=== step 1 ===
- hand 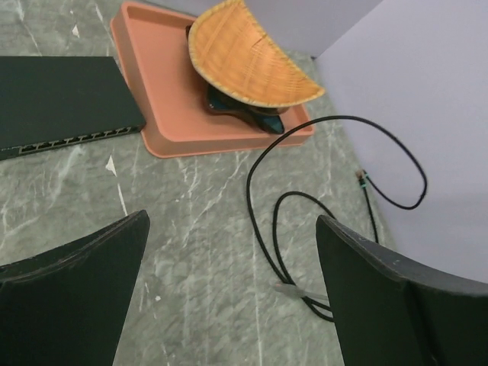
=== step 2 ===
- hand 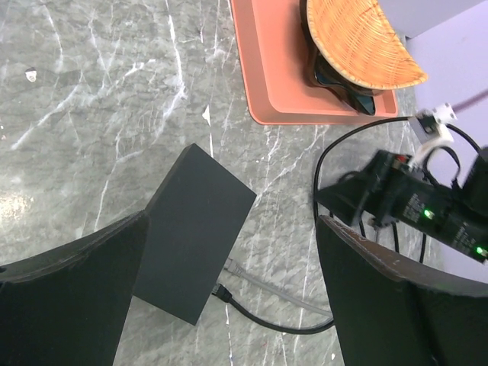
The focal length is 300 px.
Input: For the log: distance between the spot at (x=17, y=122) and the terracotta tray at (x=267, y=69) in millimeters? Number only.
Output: 276
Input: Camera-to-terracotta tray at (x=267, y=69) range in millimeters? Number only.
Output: 382
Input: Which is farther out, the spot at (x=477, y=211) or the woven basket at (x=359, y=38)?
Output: woven basket at (x=359, y=38)
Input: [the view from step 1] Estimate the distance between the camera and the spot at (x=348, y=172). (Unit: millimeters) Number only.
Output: 692
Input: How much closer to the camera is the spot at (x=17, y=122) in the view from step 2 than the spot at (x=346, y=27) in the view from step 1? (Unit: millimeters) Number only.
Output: 506
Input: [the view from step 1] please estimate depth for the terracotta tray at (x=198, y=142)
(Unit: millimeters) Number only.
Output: 403
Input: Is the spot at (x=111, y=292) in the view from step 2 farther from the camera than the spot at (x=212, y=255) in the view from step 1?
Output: No.
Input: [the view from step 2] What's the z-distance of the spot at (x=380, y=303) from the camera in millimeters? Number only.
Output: 79
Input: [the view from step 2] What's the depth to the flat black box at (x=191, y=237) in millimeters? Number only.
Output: 303
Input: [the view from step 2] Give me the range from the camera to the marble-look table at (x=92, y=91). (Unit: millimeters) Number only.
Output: 290
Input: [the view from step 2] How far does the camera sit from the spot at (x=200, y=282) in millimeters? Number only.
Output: 302
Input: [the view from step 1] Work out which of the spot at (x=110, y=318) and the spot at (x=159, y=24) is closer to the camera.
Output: spot at (x=110, y=318)
